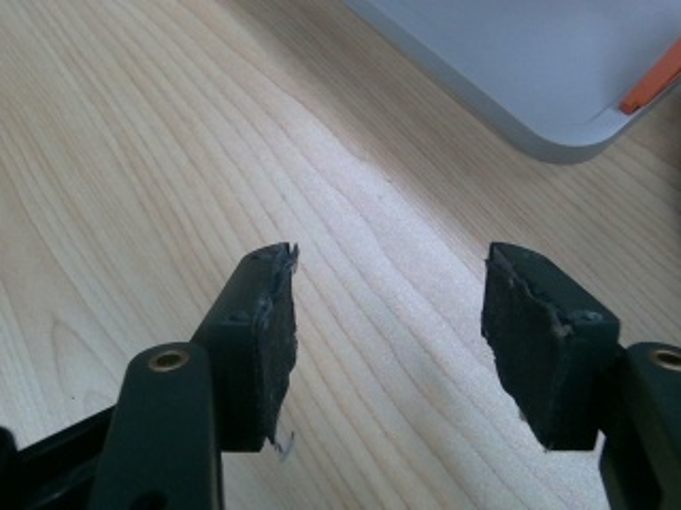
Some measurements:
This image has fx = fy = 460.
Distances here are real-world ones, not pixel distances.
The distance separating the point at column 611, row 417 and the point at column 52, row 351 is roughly 0.18m.
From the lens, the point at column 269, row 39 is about 0.21m away.
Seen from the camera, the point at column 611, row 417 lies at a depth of 0.07m.
